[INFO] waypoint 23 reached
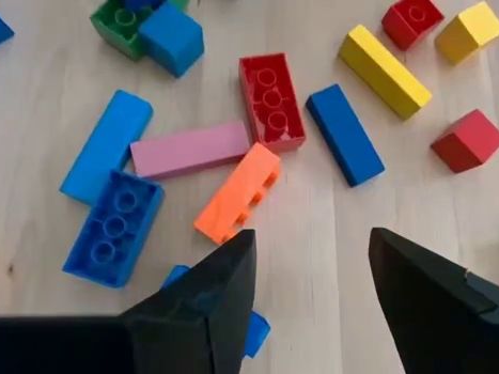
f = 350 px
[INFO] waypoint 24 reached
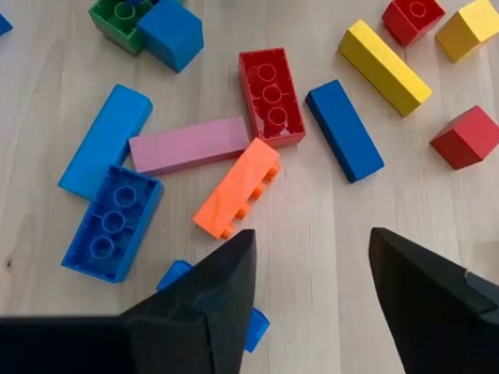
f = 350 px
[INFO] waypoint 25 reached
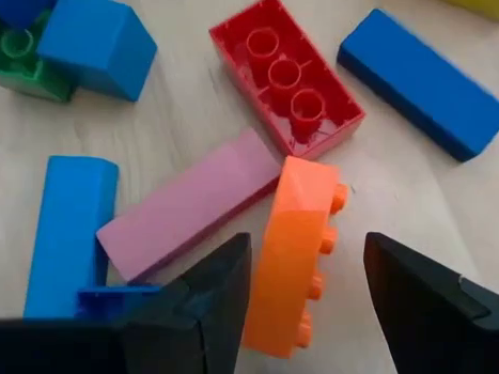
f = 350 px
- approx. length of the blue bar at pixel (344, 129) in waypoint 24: 72mm
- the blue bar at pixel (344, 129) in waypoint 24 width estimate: 28mm
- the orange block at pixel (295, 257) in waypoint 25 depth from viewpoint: 113mm
